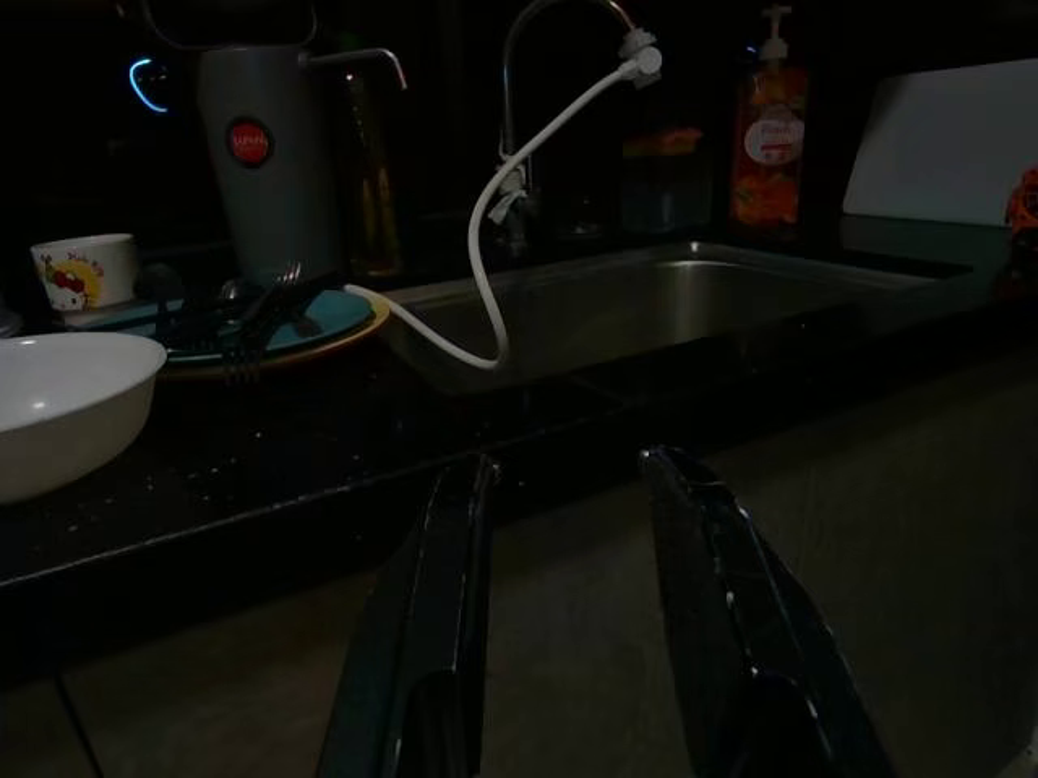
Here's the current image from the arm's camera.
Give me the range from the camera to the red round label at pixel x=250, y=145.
0.62 m
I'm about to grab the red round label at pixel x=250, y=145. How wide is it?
0.04 m
